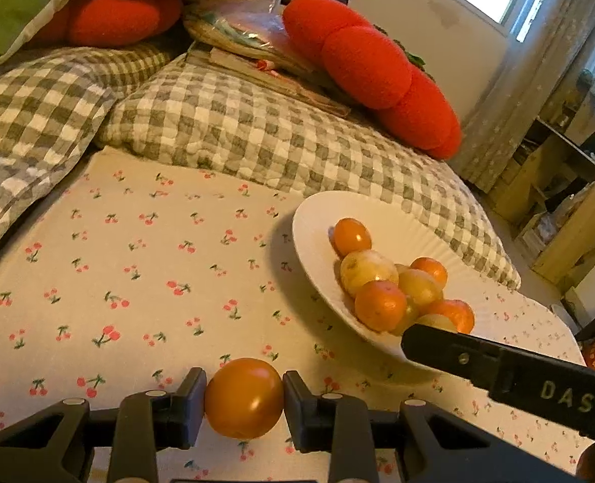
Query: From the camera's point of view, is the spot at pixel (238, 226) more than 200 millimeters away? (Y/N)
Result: Y
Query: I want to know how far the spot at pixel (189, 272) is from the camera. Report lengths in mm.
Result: 273 millimeters
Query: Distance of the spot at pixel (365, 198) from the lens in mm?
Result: 394 millimeters
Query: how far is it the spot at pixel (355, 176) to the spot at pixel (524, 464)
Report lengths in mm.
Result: 388 millimeters
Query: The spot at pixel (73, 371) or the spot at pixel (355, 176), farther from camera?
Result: The spot at pixel (355, 176)
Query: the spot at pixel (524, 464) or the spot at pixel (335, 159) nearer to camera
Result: The spot at pixel (524, 464)
